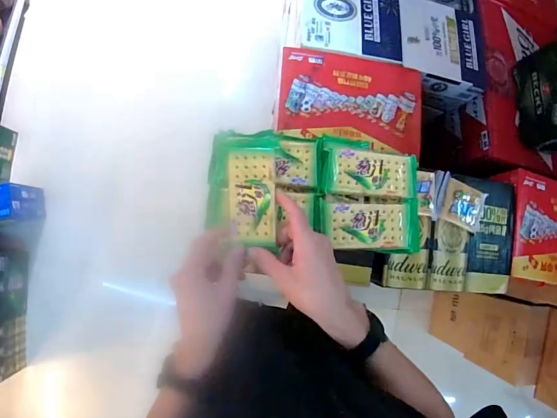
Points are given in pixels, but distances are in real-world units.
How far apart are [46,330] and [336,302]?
1461 mm

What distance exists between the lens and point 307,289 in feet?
1.387

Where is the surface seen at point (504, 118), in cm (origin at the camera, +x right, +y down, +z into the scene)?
(51.7, -20.7, 79.4)

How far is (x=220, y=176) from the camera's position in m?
0.482

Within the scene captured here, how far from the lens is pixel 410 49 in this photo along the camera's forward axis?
74.5 cm

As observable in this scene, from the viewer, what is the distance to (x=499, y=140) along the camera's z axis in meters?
0.787

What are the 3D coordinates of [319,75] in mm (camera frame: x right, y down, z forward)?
(82, -244, 717)

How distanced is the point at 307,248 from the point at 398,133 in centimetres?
40.2

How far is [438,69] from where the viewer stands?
2.443 feet

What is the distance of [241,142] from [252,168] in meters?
0.039

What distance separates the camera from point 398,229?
504 millimetres

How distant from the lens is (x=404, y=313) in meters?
1.451

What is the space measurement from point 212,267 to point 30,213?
124.3cm

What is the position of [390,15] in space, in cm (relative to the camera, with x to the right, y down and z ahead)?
(24.7, -39.7, 74.8)

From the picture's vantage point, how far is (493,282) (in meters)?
0.646

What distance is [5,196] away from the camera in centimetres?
115.3

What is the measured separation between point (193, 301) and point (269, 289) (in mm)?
88

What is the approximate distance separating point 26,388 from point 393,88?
180.6 centimetres
